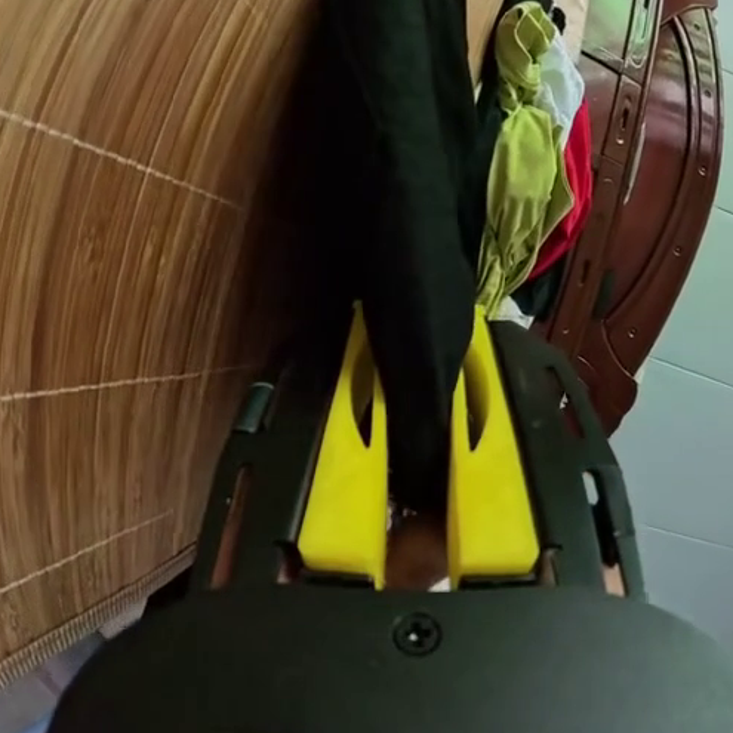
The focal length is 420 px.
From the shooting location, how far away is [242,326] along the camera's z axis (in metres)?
0.20

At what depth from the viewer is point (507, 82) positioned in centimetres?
46.2

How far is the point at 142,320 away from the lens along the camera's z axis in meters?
0.14

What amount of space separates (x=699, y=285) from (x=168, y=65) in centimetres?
168.7

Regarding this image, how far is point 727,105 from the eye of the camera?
102.1cm

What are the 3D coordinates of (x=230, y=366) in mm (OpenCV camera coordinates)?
(-68, 1, 206)

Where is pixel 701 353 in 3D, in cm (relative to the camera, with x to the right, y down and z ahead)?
(122.0, -1.2, 122.8)

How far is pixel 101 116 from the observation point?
95mm

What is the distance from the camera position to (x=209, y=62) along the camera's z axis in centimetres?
11.9

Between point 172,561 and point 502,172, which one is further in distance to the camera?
point 502,172

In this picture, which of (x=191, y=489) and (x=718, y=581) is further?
(x=718, y=581)

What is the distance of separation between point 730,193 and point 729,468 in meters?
1.08

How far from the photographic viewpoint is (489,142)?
18.97 inches

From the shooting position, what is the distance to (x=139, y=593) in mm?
186

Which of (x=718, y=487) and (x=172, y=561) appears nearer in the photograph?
(x=172, y=561)

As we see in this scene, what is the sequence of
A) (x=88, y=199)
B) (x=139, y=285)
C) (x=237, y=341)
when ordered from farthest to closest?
(x=237, y=341) > (x=139, y=285) > (x=88, y=199)

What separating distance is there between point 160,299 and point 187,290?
0.01m

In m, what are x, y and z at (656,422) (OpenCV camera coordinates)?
(1.060, 0.240, 1.315)

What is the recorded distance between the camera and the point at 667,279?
3.864ft

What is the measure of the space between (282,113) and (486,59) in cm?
43.7

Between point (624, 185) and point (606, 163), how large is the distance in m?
0.10

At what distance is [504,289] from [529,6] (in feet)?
1.41

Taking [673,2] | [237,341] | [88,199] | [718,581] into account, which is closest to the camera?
[88,199]
